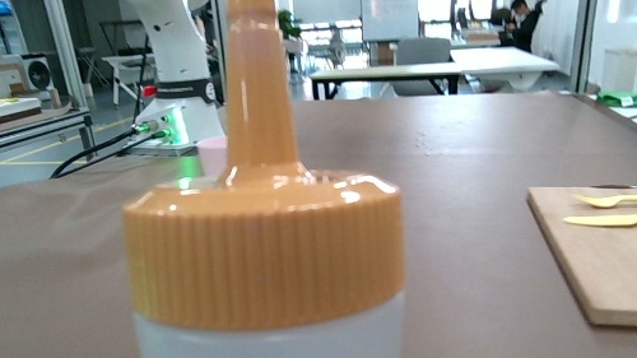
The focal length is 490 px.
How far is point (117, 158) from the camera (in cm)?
107.0
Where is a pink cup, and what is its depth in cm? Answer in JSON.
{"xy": [213, 147], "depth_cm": 56.1}
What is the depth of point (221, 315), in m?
0.081
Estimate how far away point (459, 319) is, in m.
0.434
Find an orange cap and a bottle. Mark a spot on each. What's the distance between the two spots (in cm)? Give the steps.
Orange cap: pixel (278, 245), depth ≈ 8.2 cm
Bottle: pixel (266, 268), depth ≈ 8.1 cm
Gap across the image ≈ 0.4 cm
Depth gap = 8.2 - 8.1 = 0.1 cm
Distance = √(gap across the image² + depth gap²) = √(0.4² + 0.1²) = 0.4 cm
